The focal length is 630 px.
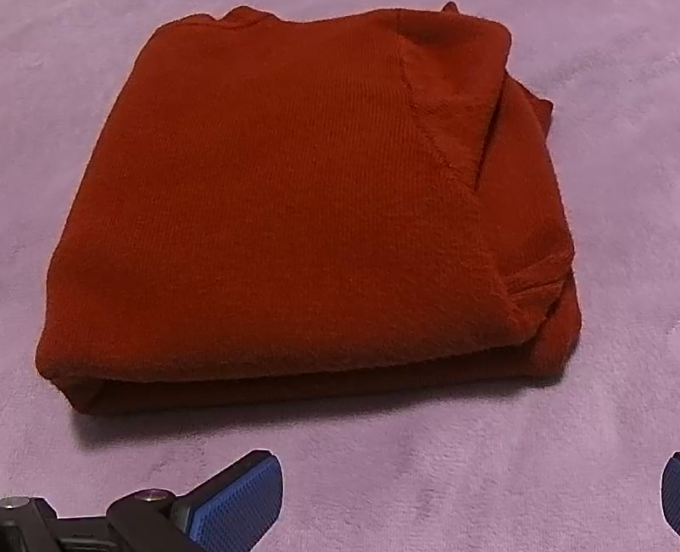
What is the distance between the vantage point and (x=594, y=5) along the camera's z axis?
372 mm

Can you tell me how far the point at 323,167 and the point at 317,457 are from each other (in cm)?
11.4

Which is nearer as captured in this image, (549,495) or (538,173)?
(549,495)

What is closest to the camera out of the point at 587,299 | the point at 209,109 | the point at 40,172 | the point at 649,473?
the point at 649,473

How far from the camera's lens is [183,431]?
25.7 centimetres

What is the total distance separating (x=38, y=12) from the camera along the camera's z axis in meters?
0.543

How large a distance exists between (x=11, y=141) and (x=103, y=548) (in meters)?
0.422

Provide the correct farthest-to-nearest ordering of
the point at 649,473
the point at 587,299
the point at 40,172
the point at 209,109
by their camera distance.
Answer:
the point at 40,172 → the point at 209,109 → the point at 587,299 → the point at 649,473

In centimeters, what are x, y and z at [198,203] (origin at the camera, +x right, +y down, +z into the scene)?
(-6.0, -3.0, 26.0)

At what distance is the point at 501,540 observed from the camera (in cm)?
20.0

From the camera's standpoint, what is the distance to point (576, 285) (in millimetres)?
251

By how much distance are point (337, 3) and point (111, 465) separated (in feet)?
1.095

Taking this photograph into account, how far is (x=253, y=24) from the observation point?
36.1cm

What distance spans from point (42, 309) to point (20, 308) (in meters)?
0.018

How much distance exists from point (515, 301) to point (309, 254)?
0.254ft

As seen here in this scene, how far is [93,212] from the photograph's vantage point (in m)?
0.273

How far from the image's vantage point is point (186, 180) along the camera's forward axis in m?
0.269

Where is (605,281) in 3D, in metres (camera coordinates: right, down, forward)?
(0.112, 0.001, 0.251)

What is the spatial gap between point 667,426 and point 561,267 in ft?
0.242

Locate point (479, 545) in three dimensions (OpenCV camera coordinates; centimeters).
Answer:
(4.6, 9.4, 20.1)

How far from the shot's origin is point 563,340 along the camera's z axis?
0.227 m

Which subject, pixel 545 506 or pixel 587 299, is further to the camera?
pixel 587 299
